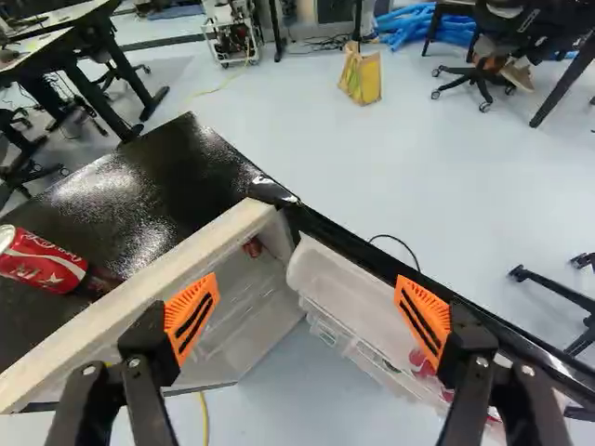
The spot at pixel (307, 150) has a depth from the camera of 166.7 cm.
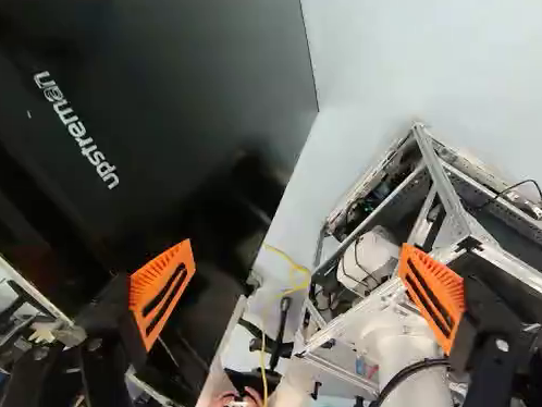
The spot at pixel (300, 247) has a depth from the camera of 125.7 cm.
